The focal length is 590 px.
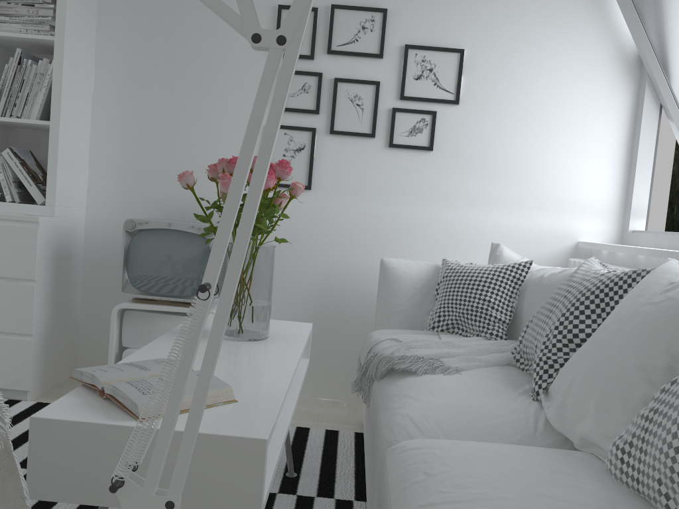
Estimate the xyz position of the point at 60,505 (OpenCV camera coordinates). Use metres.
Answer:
(-0.84, 0.75, 1.76)

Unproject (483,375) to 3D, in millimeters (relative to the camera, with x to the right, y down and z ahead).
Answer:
(467, 392, 1905)

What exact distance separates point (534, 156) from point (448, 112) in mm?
477

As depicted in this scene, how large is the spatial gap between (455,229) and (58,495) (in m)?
2.21

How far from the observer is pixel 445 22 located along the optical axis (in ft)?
9.44

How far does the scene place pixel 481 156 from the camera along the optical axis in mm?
2912

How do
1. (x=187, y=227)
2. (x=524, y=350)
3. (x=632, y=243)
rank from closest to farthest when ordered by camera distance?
(x=524, y=350), (x=187, y=227), (x=632, y=243)

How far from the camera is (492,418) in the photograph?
160cm

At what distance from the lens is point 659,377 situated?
1273mm

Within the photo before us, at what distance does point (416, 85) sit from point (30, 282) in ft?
6.56

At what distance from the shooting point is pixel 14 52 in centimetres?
294

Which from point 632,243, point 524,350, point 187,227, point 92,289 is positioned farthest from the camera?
point 92,289

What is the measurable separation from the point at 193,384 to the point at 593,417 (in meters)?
0.90

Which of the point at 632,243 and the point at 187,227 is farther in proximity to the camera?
the point at 632,243

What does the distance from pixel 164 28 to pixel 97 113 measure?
54cm

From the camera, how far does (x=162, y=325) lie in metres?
2.62

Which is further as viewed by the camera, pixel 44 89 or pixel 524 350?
pixel 44 89

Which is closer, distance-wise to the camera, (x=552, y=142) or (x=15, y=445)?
(x=15, y=445)

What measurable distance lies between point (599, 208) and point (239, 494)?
7.97ft

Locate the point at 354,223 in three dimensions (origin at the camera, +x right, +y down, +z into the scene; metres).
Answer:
(0.07, -0.16, 2.95)

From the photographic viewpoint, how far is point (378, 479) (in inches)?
57.1

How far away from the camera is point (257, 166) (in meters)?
0.40

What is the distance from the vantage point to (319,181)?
9.65 ft
